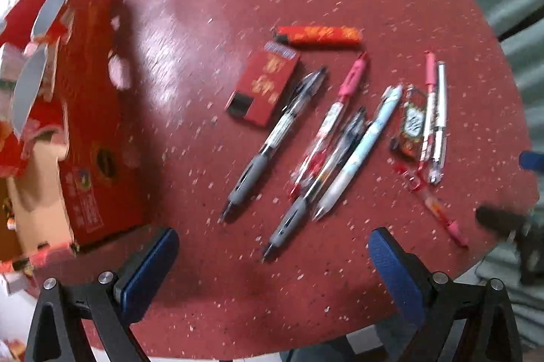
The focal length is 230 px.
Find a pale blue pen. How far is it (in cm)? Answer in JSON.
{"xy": [361, 146], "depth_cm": 17.2}
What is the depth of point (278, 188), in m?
0.174
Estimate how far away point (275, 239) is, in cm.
16.4
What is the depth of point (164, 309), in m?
0.159
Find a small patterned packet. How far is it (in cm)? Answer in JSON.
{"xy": [409, 127], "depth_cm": 17.7}
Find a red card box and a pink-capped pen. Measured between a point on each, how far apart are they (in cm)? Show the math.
Red card box: at (262, 86), depth: about 17.4 cm
Pink-capped pen: at (330, 115), depth: about 17.4 cm
Difference across the image: about 5.9 cm
Depth difference = 17.4 - 17.4 = 0.0 cm
Total distance = sqrt(difference across the image^2 + depth difference^2) = sqrt(5.9^2 + 0.0^2) = 5.9 cm
